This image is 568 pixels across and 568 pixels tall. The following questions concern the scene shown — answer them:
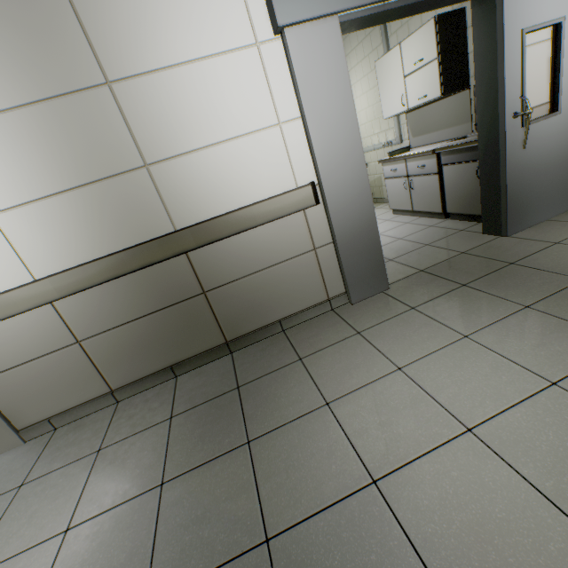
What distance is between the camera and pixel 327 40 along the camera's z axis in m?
1.95

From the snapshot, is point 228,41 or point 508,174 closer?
point 228,41

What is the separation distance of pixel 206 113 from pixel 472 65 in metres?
3.43

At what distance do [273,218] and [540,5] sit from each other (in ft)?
9.03

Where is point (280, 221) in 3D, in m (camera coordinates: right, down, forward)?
(-0.03, -0.51, 2.31)

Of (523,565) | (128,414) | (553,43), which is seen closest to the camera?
(523,565)

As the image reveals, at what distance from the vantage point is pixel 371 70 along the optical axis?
16.3ft

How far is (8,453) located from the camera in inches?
86.9

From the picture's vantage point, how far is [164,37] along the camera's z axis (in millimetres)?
1785

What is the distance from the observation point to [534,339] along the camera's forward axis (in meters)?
1.65

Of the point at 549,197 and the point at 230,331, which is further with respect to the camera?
the point at 549,197

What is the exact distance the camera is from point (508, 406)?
134cm

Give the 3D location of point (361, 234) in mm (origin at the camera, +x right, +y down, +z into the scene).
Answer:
(670, -425, 2451)

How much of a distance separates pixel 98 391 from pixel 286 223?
2066 millimetres

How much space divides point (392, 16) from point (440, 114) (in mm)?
2312

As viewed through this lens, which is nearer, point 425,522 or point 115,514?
point 425,522

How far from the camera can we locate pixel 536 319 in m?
1.79

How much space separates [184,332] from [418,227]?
11.2 ft

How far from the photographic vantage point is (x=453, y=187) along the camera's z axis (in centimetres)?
360

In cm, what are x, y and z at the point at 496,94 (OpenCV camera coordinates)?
(187, -167, 250)

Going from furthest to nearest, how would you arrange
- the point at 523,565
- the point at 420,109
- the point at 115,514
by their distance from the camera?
1. the point at 420,109
2. the point at 115,514
3. the point at 523,565

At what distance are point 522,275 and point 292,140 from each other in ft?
6.85

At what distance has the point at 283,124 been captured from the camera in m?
2.11
